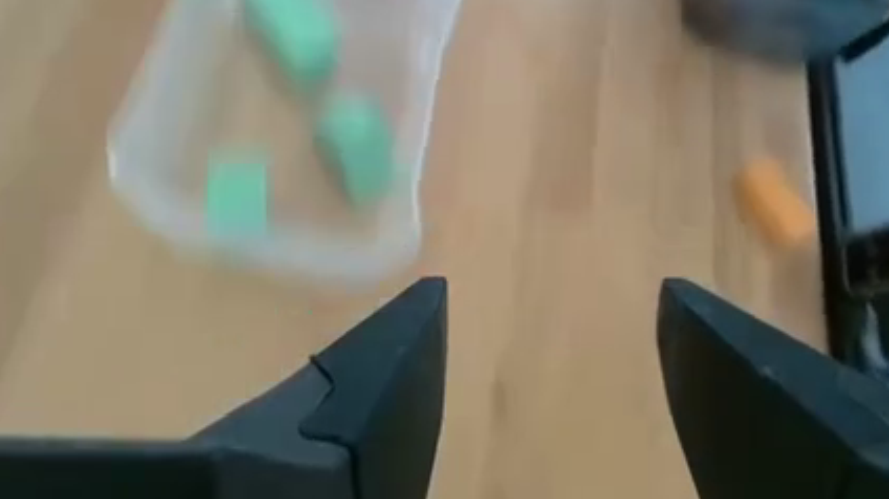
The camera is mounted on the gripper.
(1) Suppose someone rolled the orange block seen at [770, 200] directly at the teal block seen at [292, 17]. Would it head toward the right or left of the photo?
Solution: Left.
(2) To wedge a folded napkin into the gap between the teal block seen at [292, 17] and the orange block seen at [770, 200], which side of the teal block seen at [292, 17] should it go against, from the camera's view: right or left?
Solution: Right.
